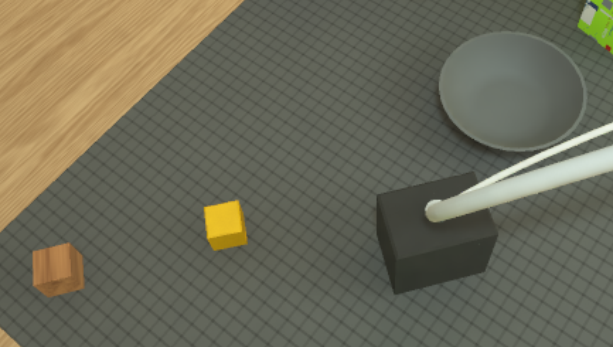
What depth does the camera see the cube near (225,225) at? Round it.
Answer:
Roughly 55 cm
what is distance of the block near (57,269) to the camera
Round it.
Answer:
Roughly 55 cm
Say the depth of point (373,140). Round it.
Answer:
Roughly 61 cm
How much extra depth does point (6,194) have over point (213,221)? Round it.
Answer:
Roughly 105 cm
